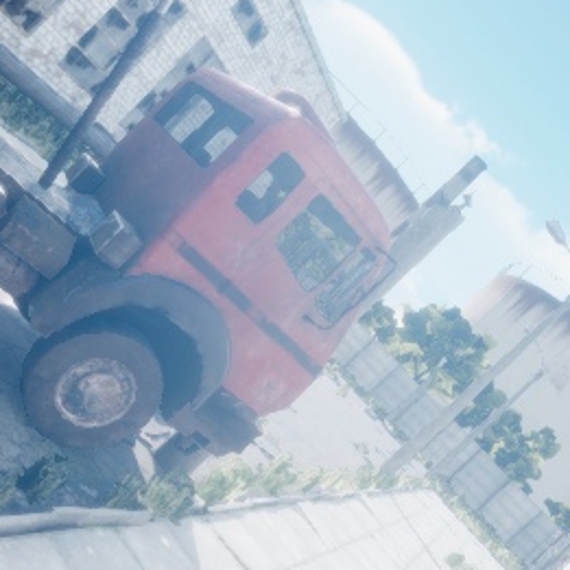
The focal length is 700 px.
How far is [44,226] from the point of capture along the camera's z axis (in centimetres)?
610

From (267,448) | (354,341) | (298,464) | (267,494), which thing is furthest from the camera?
(354,341)

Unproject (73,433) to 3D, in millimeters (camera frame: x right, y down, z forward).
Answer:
(-1990, 1405, 6414)

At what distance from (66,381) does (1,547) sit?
1809mm

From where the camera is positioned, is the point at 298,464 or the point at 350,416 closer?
the point at 298,464

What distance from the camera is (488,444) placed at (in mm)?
59316

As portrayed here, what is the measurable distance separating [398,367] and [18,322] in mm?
48117

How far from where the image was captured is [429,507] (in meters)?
29.2

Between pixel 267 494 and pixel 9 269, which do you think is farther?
pixel 267 494

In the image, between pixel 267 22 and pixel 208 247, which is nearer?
pixel 208 247

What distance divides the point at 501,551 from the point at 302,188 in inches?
1494

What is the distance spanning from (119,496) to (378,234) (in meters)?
3.45

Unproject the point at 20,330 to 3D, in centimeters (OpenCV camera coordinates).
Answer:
(-309, 56, 804)

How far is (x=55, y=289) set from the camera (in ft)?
19.8

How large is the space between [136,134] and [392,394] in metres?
48.2

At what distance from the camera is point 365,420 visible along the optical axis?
38.0 m

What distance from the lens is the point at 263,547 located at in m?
8.90

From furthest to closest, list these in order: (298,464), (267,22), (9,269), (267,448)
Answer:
1. (267,22)
2. (298,464)
3. (267,448)
4. (9,269)

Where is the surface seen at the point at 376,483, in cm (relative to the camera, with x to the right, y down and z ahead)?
(280, 619, 2129)

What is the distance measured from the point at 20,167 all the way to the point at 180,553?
4.07m

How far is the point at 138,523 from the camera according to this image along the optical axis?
647 cm

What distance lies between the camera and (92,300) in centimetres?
581

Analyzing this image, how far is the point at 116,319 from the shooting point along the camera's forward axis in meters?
6.44
